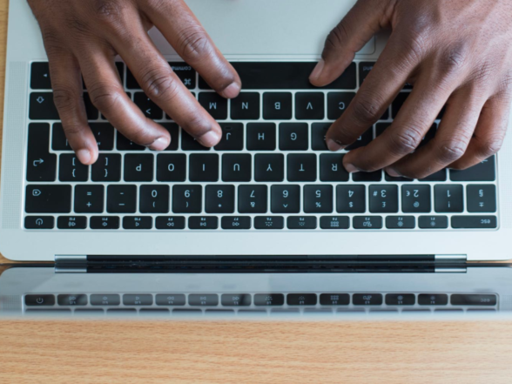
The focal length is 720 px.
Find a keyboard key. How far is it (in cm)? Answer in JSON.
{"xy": [474, 222], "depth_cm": 40.5}
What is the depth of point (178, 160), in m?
0.406
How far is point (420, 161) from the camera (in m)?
0.396
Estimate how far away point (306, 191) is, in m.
0.404
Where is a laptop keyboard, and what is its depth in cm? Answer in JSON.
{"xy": [239, 166], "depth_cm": 40.5}
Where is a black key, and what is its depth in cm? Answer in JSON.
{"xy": [40, 154], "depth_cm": 40.8}
